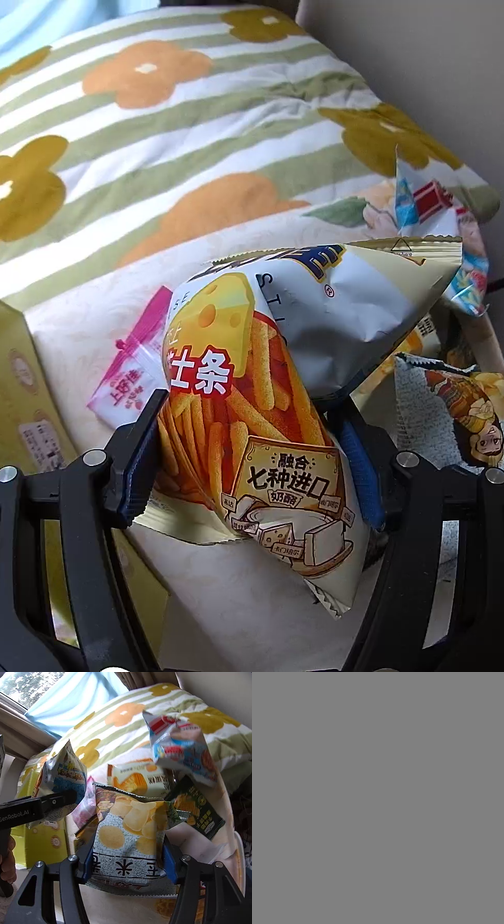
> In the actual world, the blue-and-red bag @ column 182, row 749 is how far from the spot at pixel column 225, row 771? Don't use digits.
Thirty-four centimetres
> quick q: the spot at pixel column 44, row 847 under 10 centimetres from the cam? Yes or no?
No
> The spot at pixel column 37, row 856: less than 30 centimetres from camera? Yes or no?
Yes
